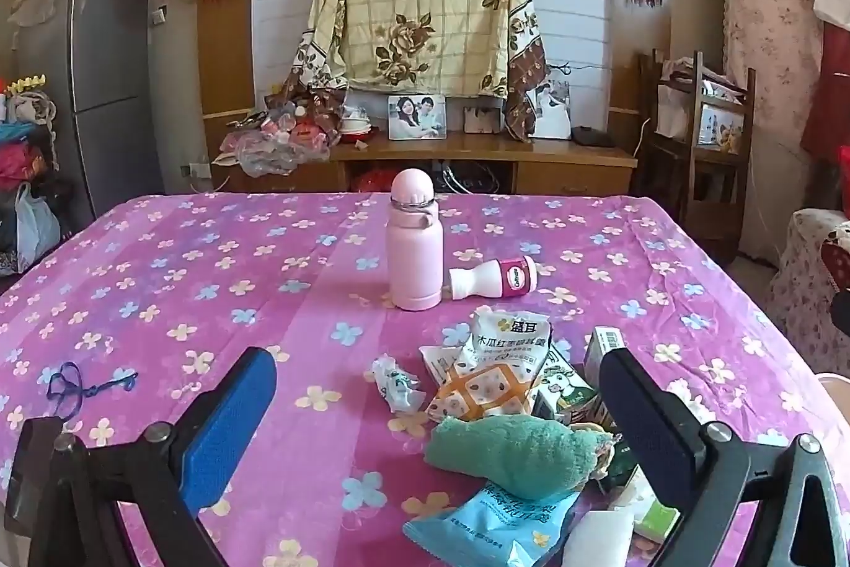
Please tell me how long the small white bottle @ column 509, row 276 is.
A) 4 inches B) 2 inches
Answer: A)
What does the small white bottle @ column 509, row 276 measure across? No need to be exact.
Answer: 2 inches
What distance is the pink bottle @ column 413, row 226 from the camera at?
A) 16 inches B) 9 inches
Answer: A)
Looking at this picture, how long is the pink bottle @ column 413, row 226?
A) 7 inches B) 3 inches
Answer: A)
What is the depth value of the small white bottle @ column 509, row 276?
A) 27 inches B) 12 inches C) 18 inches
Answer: C)
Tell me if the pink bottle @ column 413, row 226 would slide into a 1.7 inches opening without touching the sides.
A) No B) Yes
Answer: A)
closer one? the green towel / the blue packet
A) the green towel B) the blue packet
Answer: B)
